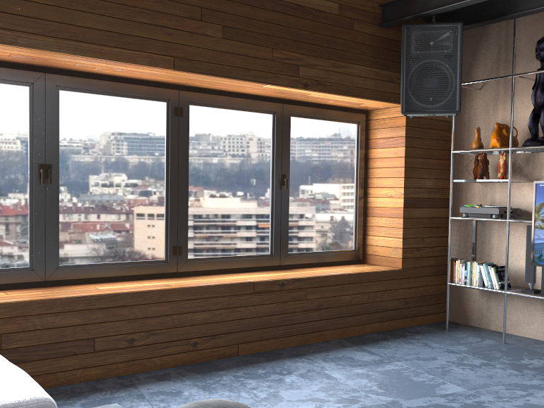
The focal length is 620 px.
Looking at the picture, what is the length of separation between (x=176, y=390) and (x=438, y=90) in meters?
2.95

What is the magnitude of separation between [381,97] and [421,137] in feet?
1.99

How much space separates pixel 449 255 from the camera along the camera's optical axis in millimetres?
5376

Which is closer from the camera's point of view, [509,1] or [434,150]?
[509,1]

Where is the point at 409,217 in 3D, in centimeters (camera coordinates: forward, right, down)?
(549, 122, 12)

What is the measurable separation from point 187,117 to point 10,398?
2.87m

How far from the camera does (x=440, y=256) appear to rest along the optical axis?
5754 mm

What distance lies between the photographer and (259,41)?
4.49 metres

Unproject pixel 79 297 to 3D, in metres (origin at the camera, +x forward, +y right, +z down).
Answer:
(3.76, -1.16, 0.56)

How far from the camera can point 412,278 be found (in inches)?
218

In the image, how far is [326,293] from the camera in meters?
4.93

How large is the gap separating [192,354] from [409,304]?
220 cm

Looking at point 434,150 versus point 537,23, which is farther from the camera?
point 434,150

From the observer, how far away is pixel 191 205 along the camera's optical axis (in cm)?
473

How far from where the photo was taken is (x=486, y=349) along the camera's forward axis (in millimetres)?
4745

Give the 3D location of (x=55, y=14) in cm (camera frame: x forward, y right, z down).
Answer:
(365, -124, -109)

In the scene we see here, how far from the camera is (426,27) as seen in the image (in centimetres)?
480

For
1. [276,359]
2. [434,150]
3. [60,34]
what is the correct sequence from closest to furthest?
[60,34], [276,359], [434,150]

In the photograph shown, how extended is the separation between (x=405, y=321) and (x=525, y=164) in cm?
169

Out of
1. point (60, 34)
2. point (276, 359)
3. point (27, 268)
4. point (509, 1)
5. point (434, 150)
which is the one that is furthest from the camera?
point (434, 150)

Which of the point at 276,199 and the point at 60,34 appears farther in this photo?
the point at 276,199

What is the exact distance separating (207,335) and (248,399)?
876 millimetres

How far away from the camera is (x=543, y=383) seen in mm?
3886
